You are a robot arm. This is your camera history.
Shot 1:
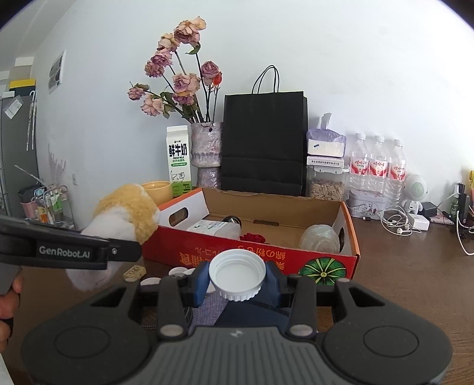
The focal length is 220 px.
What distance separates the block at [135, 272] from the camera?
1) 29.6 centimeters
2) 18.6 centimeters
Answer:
1) 29.6 centimeters
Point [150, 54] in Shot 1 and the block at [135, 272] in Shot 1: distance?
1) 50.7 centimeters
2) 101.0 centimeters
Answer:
2) 101.0 centimeters
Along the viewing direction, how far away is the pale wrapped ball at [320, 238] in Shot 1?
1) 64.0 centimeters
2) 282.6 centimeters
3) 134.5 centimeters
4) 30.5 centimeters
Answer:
4) 30.5 centimeters
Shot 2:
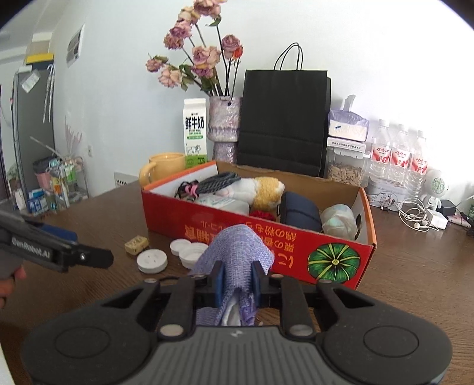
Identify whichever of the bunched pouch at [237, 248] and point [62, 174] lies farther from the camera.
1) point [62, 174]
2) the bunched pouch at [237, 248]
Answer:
1) point [62, 174]
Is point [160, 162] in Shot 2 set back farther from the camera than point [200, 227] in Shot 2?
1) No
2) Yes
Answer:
2) Yes
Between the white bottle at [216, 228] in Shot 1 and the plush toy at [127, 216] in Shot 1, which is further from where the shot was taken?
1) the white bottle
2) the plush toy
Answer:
1) the white bottle
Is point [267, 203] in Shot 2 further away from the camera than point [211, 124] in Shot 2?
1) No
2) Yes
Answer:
1) No
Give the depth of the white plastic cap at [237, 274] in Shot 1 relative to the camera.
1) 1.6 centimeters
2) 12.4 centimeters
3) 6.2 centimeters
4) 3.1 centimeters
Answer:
2) 12.4 centimeters
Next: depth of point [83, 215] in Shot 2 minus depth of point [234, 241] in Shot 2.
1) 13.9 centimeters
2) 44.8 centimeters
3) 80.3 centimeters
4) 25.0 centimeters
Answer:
4) 25.0 centimeters
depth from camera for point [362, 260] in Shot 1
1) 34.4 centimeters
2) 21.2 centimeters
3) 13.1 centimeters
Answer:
1) 34.4 centimeters
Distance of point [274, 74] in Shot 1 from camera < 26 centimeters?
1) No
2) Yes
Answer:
1) No
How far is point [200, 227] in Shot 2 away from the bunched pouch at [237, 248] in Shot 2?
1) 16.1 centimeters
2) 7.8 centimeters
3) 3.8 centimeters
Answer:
1) 16.1 centimeters
